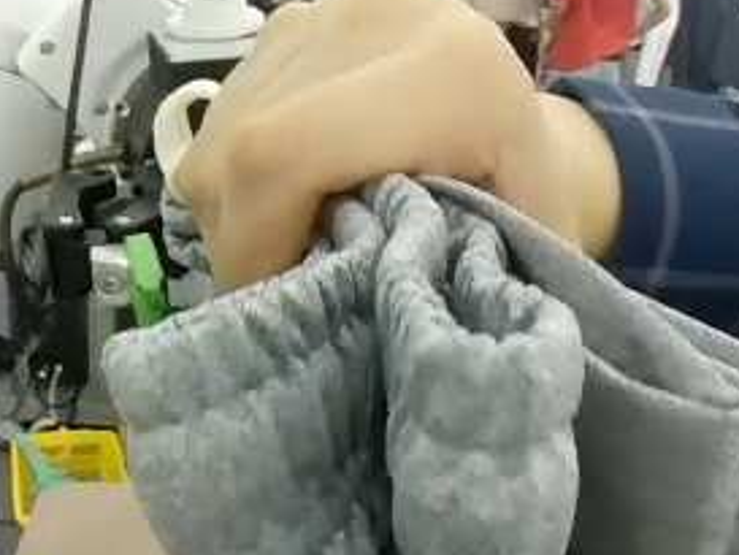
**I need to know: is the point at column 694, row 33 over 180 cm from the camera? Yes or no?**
Yes

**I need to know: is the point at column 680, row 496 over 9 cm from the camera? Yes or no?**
Yes

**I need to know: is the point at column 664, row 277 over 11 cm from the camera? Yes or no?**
Yes

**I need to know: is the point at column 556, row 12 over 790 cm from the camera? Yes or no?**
No

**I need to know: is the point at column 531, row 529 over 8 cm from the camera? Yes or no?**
Yes

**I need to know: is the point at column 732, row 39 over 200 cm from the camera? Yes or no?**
Yes

